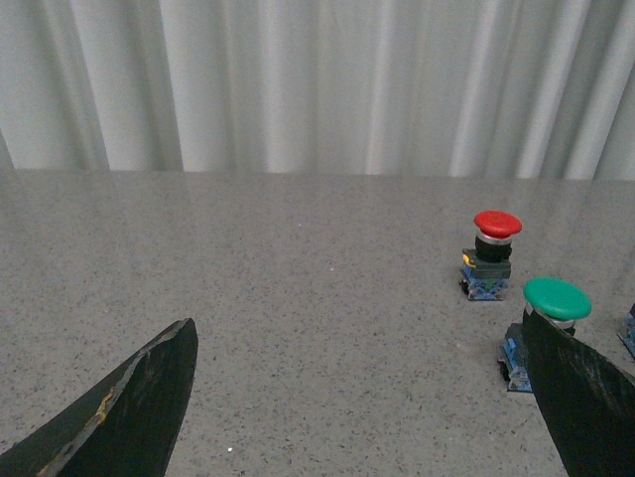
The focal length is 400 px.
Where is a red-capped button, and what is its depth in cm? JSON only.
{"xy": [497, 224], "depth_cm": 33.1}
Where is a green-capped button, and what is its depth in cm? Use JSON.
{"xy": [559, 298], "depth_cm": 24.7}
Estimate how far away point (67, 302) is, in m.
0.358
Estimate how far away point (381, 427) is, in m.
0.250
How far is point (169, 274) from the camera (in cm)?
39.9
